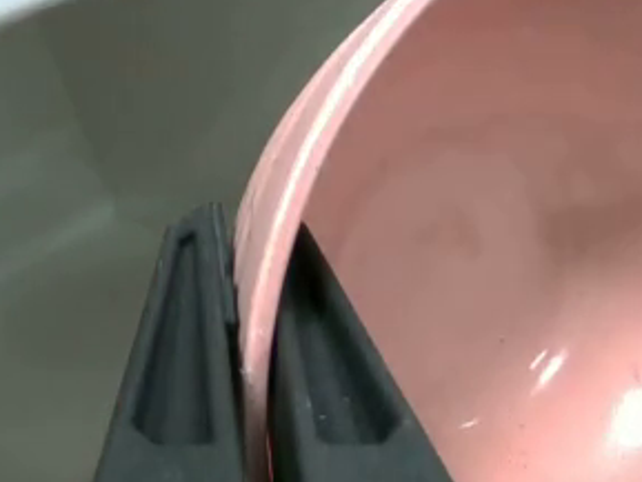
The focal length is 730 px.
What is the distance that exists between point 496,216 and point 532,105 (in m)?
0.024

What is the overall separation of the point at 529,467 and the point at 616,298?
0.041m

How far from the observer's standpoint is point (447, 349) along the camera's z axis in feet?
0.541

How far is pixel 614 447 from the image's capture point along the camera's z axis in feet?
0.558

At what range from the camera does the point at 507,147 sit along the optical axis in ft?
0.520

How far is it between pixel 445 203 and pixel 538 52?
33 millimetres

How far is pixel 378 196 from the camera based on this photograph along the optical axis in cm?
14.9

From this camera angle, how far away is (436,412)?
166 millimetres

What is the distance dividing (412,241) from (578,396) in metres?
0.054

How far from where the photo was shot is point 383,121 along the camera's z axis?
0.140 meters

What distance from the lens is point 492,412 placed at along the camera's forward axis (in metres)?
0.170

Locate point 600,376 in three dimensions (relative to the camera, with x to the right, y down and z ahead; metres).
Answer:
(0.060, 0.030, 0.174)

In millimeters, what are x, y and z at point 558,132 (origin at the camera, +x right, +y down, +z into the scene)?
(46, -21, 159)

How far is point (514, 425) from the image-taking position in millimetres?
171

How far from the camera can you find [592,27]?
0.454ft

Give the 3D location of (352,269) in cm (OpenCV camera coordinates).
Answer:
(0.6, 0.6, 15.0)
